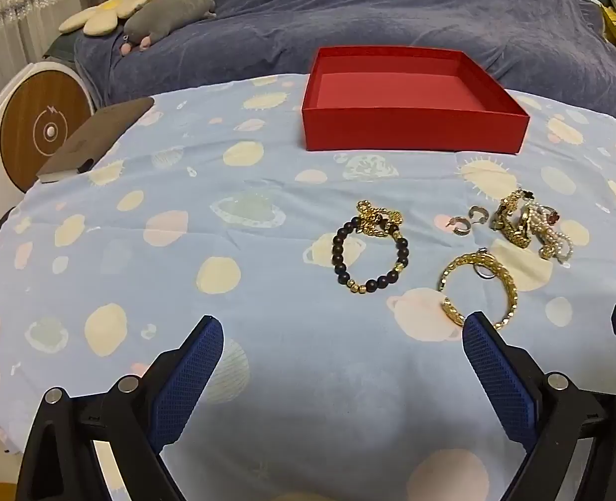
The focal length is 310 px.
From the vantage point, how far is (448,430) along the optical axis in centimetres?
13.7

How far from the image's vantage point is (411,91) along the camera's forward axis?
385 millimetres

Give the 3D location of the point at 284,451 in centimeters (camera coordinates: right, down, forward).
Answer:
(-1.6, 11.0, 14.3)

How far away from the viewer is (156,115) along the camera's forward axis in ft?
1.401

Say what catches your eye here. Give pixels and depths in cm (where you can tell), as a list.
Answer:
- dark notebook [98,139]: 38.4 cm
- gold chain bracelet [479,291]
- empty red box [414,129]: 27.3 cm
- black-and-gold bead bracelet [370,251]
- light blue patterned cloth [192,248]: 24.1 cm

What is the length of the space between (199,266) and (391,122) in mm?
216

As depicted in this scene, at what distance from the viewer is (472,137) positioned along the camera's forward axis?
270 mm

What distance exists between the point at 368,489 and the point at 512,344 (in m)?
0.125

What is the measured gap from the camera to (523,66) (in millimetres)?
643

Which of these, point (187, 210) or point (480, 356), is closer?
point (480, 356)

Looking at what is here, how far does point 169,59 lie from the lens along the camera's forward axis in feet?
2.694

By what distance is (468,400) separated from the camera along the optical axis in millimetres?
145

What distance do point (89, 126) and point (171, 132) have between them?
22.8cm

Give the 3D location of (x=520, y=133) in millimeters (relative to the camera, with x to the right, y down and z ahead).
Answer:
(223, -123, 253)

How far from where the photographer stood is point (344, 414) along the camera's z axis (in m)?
0.153

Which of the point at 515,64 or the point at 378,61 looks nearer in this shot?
the point at 378,61

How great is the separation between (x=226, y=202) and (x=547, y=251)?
28.0 cm

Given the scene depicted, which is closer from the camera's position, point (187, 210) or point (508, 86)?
point (187, 210)
